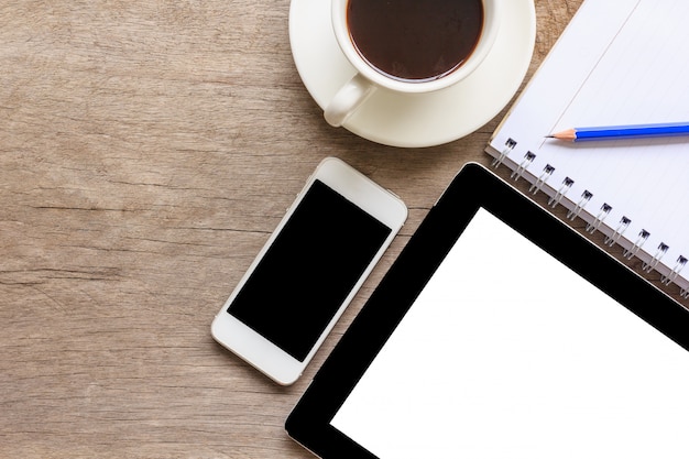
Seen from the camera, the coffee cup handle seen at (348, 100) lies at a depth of 25.0 inches.
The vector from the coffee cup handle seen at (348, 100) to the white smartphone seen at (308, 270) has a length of 4.5 inches.
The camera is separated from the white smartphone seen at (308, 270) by 27.6 inches.
